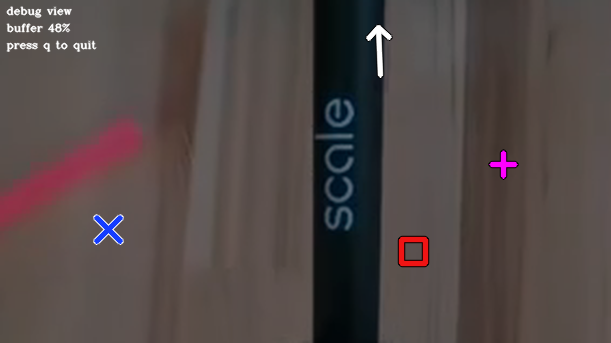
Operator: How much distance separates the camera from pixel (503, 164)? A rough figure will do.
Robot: Roughly 8 in.
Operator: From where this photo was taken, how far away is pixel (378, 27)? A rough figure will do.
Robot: Roughly 4 in.
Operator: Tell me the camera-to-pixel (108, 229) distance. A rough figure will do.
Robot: Roughly 9 in.
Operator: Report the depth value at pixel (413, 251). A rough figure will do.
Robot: Roughly 8 in.
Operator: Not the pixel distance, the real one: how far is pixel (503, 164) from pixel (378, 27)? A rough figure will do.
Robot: Roughly 5 in.
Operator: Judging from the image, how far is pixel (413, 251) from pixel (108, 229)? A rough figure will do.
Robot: Roughly 4 in.
